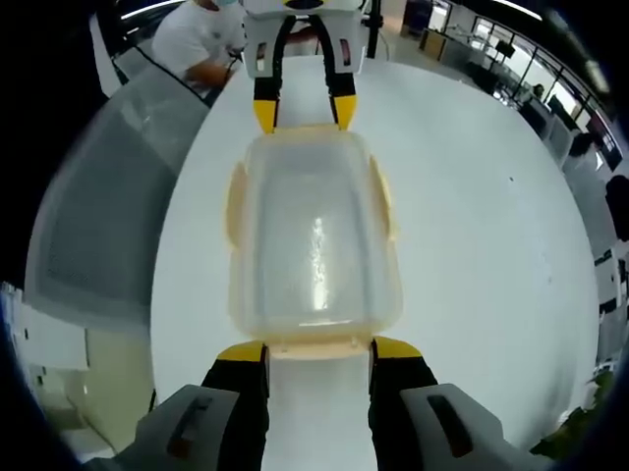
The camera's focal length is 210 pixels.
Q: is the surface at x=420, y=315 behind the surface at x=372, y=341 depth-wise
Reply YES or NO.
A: YES.
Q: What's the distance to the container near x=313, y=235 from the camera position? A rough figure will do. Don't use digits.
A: One hundred eighty-two millimetres.
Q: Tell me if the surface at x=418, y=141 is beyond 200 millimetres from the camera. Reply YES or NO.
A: YES.
